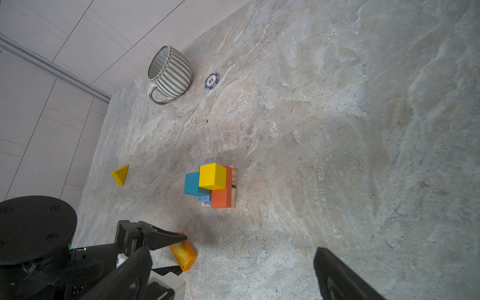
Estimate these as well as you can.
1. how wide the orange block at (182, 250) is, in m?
0.034 meters
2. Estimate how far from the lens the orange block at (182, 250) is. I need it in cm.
28.7 centimeters
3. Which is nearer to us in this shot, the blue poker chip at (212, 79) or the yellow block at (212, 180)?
the yellow block
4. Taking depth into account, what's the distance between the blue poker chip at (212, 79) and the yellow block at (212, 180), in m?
0.252 meters
